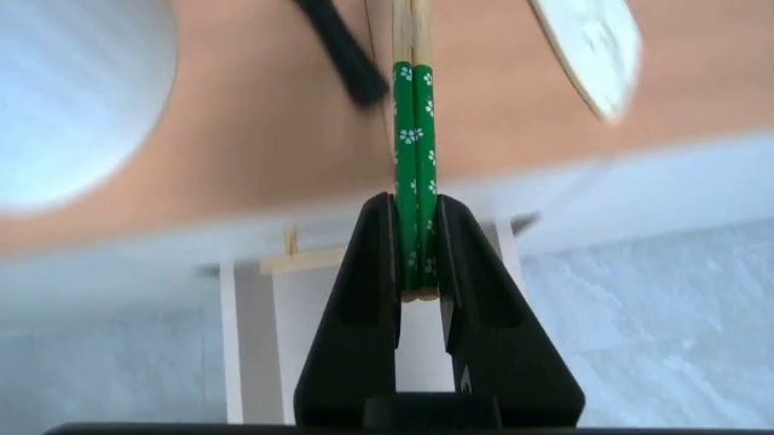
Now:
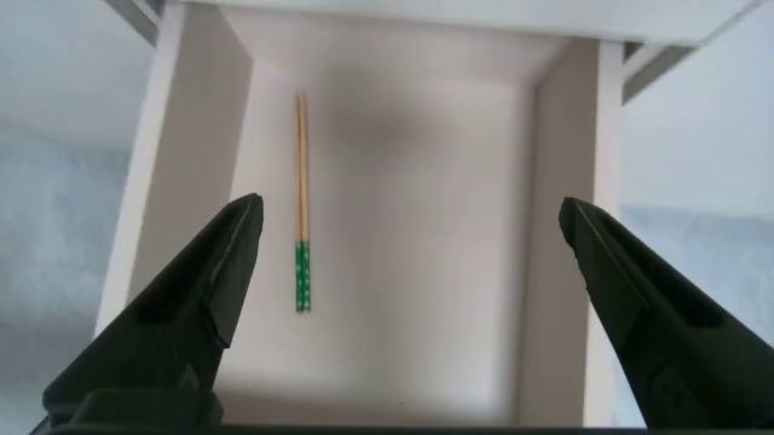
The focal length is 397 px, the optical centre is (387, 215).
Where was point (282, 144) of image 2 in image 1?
[317, 300]
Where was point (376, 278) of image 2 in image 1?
[404, 376]
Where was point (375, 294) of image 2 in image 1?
[406, 387]
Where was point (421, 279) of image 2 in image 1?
[434, 368]
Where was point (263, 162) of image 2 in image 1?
[307, 316]
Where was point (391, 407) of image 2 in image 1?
out of view
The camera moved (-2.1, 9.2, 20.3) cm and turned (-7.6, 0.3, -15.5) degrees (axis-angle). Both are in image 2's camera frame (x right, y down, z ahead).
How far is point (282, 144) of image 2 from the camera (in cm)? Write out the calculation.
In image 1: (317, 300)
Lens distortion: small
Without the rotation = (317, 300) rotated by (7.6, -0.3, 15.5) degrees = (303, 225)
Shift in y = 225 - 144 = 81 px
Pixels from centre = 225 - 215 = 10 px
Depth = (focal length · move down - pixels from centre · move ahead) / shift = (397 · 9.2 - 10 · 20.3) / 81 = (3652.4 - 203) / 81 = 3449.4 / 81 = 42.6 cm
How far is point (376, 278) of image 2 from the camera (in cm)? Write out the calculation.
In image 1: (404, 376)
Lens distortion: small
Without the rotation = (404, 376) rotated by (7.6, -0.3, 15.5) degrees = (366, 317)
Shift in y = 317 - 278 = 39 px
Pixels from centre = 317 - 215 = 102 px
Depth = (focal length · move down - pixels from centre · move ahead) / shift = (397 · 9.2 - 102 · 20.3) / 39 = (3652.4 - 2070.6) / 39 = 1581.8 / 39 = 40.6 cm
